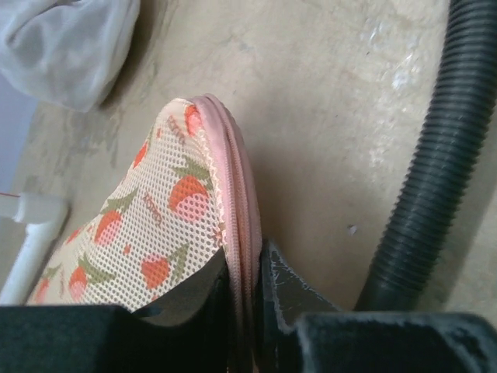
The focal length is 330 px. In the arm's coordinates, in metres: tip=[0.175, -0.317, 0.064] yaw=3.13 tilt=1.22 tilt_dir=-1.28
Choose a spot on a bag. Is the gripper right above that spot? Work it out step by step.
Bag: pixel (56, 43)
Going straight down, the gripper lands at: (311, 254)
Offset right in the image ≈ -0.200 m
Offset up in the image ≈ 0.187 m
Image right, in the arm's axes = (cos(yaw), sin(yaw)) = (cos(3.13), sin(3.13)) = (-1.000, 0.012)
Image up, in the arm's axes = (-sin(yaw), cos(yaw)) = (-0.012, -1.000)
Move = offset right × image right + offset up × image up = -0.200 × (-1.000, 0.012) + 0.187 × (-0.012, -1.000) = (0.198, -0.189) m
New position = tip + move = (0.175, -0.317) + (0.198, -0.189) = (0.373, -0.506) m
Length of the move = √(0.198² + (-0.189)²) = 0.274 m
Lined up (within 0.02 m)? 0.274 ≥ 0.02, so no
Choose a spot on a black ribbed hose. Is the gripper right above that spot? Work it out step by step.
Black ribbed hose: pixel (481, 19)
Going straight down, the gripper lands at: (311, 254)
Offset right in the image ≈ 0.099 m
Offset up in the image ≈ 0.085 m
Image right, in the arm's axes = (cos(yaw), sin(yaw)) = (cos(3.13), sin(3.13)) = (-1.000, 0.012)
Image up, in the arm's axes = (-sin(yaw), cos(yaw)) = (-0.012, -1.000)
Move = offset right × image right + offset up × image up = 0.099 × (-1.000, 0.012) + 0.085 × (-0.012, -1.000) = (-0.100, -0.084) m
New position = tip + move = (0.175, -0.317) + (-0.100, -0.084) = (0.075, -0.401) m
Length of the move = √((-0.100)² + (-0.084)²) = 0.131 m
Lined up (within 0.02 m)? 0.131 ≥ 0.02, so no
